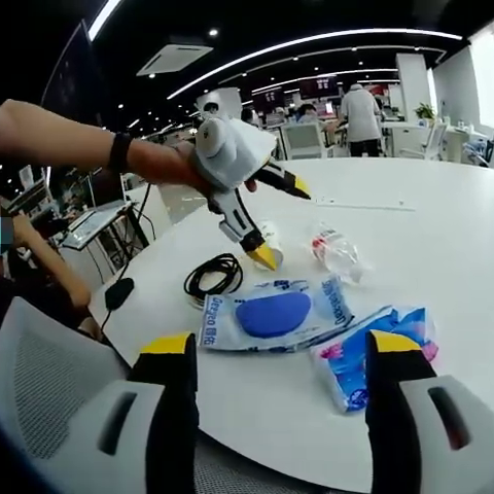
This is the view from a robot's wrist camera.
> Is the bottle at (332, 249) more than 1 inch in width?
yes
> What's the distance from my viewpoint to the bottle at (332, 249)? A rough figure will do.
13 inches
